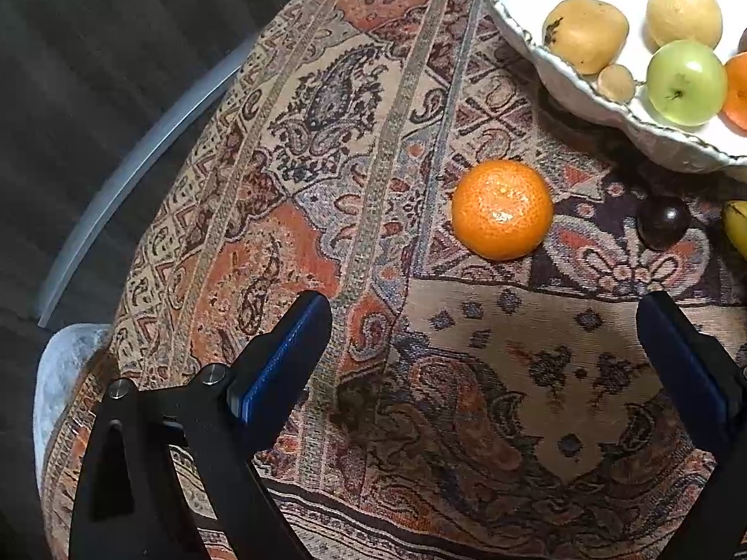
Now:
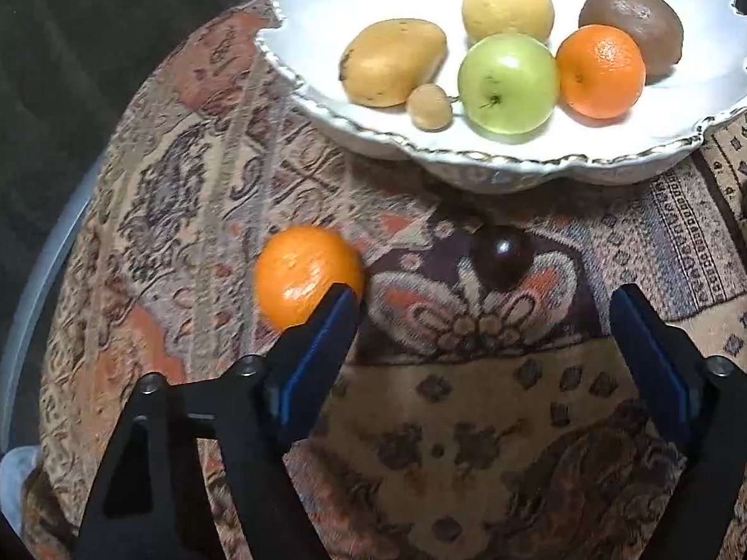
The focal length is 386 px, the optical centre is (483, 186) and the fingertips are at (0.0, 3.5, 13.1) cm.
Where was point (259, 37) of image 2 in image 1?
out of view
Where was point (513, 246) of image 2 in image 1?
[678, 215]
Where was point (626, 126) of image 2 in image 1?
out of view
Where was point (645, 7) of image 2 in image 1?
out of view
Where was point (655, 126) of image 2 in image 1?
out of view
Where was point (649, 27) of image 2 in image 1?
out of view
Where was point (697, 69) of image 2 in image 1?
out of view
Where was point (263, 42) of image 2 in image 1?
out of view
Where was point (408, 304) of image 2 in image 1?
[579, 245]
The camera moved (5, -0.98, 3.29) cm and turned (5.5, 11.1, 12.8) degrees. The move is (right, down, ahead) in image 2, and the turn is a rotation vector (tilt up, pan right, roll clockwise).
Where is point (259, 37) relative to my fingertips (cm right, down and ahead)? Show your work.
Same point in image 1: out of view, so can't triangulate
Depth ≈ 14.5 cm
Right of the camera ≈ -10.2 cm
Down from the camera ≈ -6.8 cm
Offset = (right, down, depth) - fingertips = (-10.2, -6.8, 14.5) - (0.0, 3.5, 13.1) = (-10.2, -10.3, 1.4) cm
Between the fingers? no
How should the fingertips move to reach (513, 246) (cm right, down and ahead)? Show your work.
Same point in image 1: (678, 215)
Lens distortion: too large to triangulate
Depth ≈ 14.5 cm
Right of the camera = (x - centre x) × depth / focal length = (513 - 483) × 14.5 / 386 = 1.1 cm
Down from the camera = (y - centre y) × depth / focal length = (246 - 186) × 14.5 / 386 = 2.3 cm
Offset = (right, down, depth) - fingertips = (1.1, 2.3, 14.5) - (0.0, 3.5, 13.1) = (1.1, -1.2, 1.4) cm
Between the fingers? no
